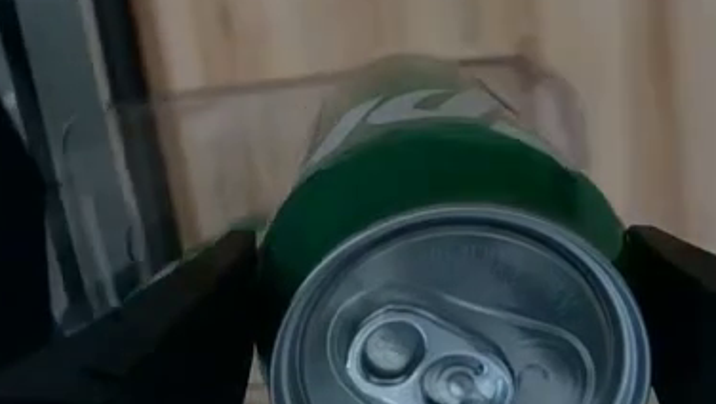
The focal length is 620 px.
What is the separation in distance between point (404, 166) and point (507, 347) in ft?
0.10

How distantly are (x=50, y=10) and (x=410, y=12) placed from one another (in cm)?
23.5

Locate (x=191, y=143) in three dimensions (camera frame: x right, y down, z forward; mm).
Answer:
(-112, -40, 415)

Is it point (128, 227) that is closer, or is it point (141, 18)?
point (141, 18)

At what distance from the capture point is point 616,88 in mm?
313

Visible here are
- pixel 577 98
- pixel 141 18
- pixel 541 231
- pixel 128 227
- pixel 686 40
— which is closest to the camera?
pixel 541 231

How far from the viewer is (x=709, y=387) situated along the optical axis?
0.08 metres

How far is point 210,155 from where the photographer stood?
413 mm

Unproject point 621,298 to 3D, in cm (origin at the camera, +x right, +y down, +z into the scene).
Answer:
(3.6, 1.3, 8.5)

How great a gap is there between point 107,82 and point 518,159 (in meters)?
0.37

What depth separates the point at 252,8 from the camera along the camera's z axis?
14.51 inches

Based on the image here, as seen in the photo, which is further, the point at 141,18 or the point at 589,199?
the point at 141,18

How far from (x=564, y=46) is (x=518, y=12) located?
1.18 inches

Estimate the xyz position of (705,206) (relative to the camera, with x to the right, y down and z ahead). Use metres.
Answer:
(0.181, 0.002, 0.317)

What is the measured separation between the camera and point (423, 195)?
90mm

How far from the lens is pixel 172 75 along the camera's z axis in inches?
15.87

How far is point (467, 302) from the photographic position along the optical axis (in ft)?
0.29

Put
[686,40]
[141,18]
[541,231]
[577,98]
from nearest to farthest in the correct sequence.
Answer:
[541,231]
[686,40]
[577,98]
[141,18]

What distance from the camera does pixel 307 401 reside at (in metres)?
0.09

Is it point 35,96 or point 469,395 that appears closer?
point 469,395

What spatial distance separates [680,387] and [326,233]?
5.4cm

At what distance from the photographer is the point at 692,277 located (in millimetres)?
82

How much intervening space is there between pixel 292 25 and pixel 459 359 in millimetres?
307
